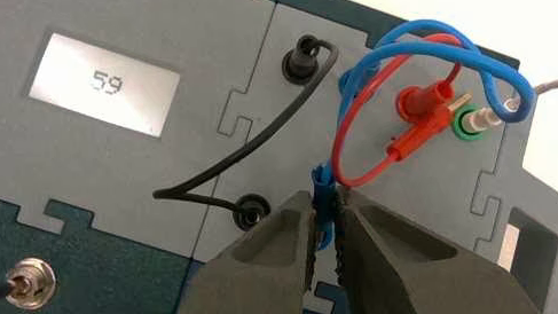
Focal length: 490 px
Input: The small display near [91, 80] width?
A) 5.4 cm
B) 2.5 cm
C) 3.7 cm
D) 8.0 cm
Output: B
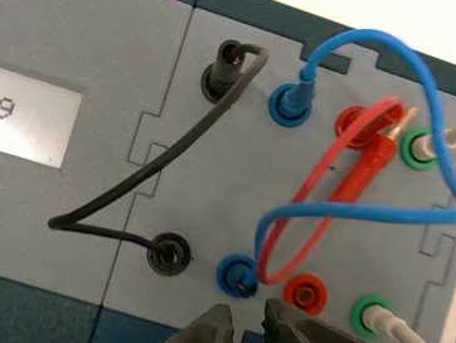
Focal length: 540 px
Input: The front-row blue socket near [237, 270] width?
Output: 1.3 cm
